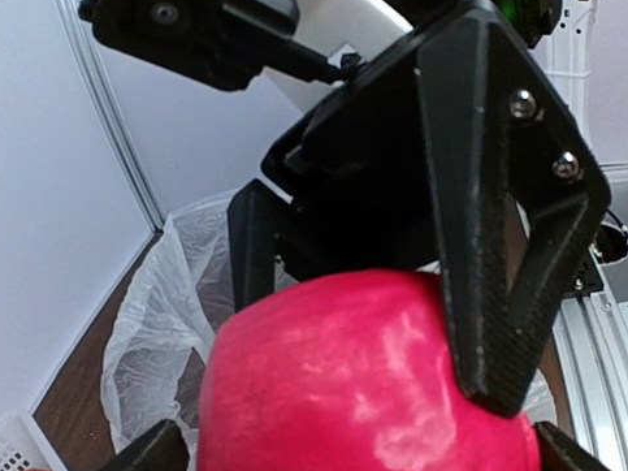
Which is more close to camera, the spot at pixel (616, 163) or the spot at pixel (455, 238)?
the spot at pixel (455, 238)
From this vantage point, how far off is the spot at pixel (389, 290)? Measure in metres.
0.075 m
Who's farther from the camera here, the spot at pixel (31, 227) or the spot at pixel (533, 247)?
the spot at pixel (31, 227)
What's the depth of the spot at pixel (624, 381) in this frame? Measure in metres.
0.351 m
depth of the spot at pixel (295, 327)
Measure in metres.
0.073 m
